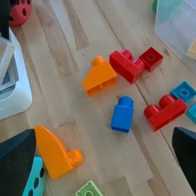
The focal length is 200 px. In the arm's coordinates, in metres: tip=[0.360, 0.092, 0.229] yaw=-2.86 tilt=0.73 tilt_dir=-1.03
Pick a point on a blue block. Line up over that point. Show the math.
Blue block: at (123, 114)
Going straight down, the gripper lands at: (127, 163)
Gap right in the image ≈ -0.003 m
Gap up in the image ≈ 0.077 m
Image right, in the arm's axes = (cos(yaw), sin(yaw)) = (cos(-2.86), sin(-2.86)) = (-0.961, -0.278)
Image up, in the arm's axes = (-sin(yaw), cos(yaw)) = (0.278, -0.961)
Move = gap right × image right + gap up × image up = -0.003 × (-0.961, -0.278) + 0.077 × (0.278, -0.961) = (0.024, -0.073) m
Goal = tip + move = (0.360, 0.092) + (0.024, -0.073) = (0.384, 0.019) m
Length of the move = √(0.024² + (-0.073)²) = 0.077 m
Already lined up (within 0.02 m)? 0.077 ≥ 0.02, so no
